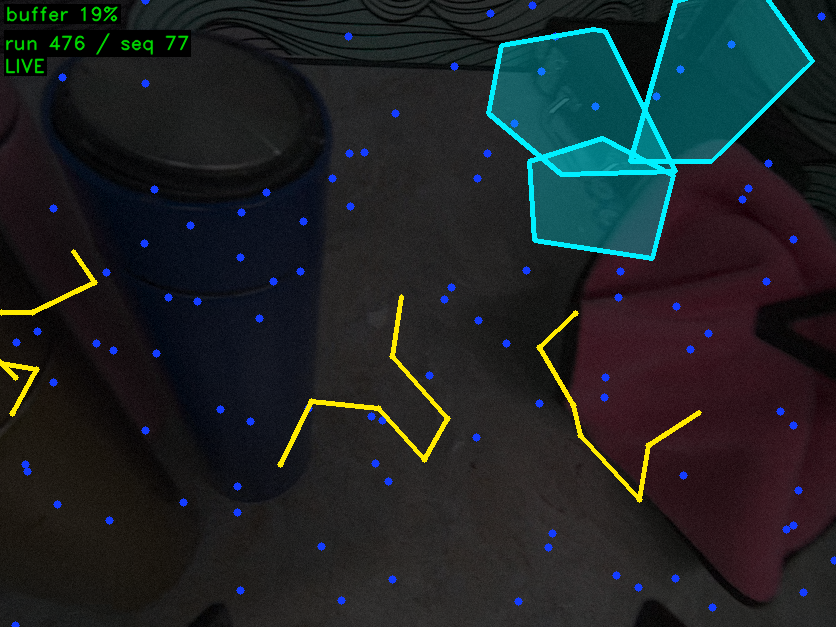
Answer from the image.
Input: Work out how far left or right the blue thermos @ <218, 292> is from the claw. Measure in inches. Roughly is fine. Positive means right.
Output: -2
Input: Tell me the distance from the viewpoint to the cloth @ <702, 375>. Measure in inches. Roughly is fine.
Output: 11
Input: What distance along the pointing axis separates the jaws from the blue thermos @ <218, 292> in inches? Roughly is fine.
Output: 2
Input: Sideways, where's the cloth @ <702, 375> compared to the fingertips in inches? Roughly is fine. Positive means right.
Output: 6
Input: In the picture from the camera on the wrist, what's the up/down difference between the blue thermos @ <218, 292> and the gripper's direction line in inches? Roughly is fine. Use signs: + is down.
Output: -2
